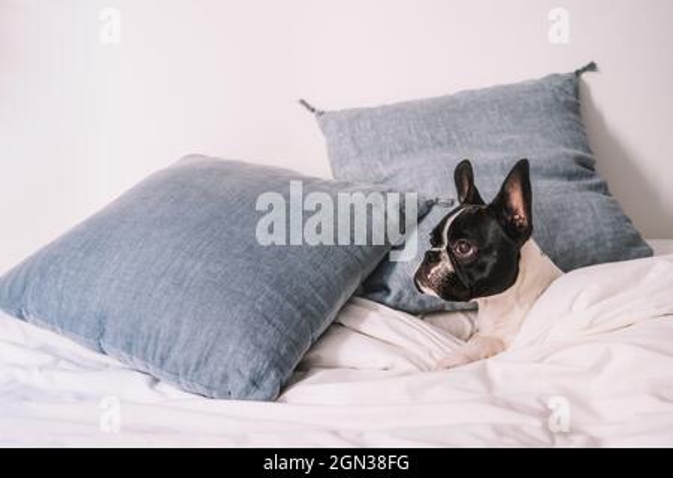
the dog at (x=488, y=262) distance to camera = 1.327 m
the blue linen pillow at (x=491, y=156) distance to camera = 1.573 m
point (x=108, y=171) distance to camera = 1.827 m
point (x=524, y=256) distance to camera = 1.364 m
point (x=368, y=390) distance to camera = 1.231 m
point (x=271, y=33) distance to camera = 1.798 m
